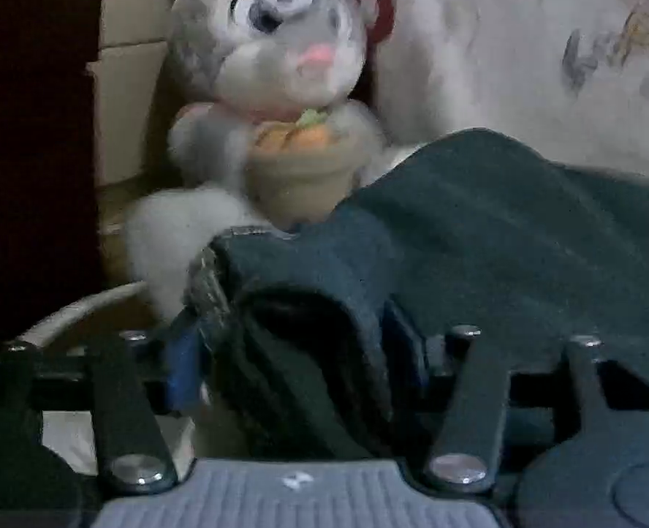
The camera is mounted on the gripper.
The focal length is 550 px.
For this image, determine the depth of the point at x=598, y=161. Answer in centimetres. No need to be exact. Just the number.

47

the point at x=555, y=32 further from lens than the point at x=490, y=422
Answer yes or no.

Yes.

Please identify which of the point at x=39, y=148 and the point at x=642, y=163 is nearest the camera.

point at x=39, y=148

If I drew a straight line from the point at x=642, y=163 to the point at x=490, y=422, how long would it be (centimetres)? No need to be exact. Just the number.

47

